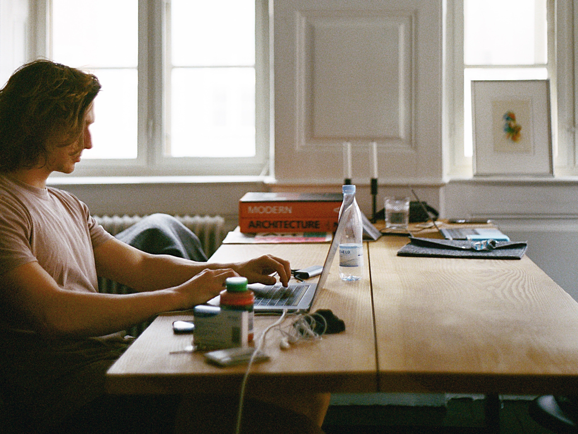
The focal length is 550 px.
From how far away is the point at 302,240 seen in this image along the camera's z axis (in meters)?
1.92

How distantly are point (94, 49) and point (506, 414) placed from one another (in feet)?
8.60

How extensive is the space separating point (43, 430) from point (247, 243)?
2.96 ft

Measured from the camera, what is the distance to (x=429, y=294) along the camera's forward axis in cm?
119

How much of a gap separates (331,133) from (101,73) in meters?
1.29

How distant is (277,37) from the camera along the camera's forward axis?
2.47 m

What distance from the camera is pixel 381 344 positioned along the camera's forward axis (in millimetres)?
876

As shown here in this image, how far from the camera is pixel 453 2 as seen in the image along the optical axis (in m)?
2.70

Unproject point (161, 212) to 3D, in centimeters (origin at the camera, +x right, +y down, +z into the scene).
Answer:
(-61, -2, 263)

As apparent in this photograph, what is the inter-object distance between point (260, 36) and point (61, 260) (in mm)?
1908

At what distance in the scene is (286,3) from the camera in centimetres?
246

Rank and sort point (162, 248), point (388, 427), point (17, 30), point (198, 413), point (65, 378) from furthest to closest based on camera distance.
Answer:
point (17, 30) > point (388, 427) > point (162, 248) > point (65, 378) > point (198, 413)

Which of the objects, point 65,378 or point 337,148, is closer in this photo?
point 65,378

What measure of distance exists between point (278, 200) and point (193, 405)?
1137 mm

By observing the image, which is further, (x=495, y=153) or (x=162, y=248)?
(x=495, y=153)

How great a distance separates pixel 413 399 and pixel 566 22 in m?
1.92

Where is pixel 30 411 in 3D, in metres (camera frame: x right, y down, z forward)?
(-0.54, 0.41, 1.14)

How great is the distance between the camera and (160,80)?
9.16ft

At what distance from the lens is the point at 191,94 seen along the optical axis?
285 cm

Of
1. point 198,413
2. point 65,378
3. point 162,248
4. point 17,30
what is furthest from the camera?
point 17,30

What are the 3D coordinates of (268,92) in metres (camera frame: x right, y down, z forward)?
(-0.10, -0.64, 2.83)

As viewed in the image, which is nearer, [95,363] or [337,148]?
[95,363]

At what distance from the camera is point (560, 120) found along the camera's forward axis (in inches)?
105
